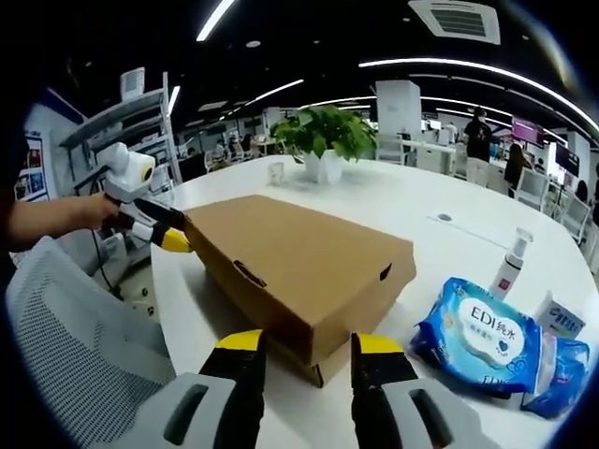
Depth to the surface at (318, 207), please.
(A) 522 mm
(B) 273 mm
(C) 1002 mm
(A)
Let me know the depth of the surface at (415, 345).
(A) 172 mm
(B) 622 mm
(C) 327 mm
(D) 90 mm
(A)
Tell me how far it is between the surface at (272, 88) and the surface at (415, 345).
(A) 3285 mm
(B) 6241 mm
(B)
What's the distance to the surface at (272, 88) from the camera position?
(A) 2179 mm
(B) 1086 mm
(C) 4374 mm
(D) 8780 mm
(C)
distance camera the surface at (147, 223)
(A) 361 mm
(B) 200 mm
(B)
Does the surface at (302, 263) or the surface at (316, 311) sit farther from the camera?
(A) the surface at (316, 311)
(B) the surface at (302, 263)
(B)
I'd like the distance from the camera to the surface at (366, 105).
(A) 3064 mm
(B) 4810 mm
(B)
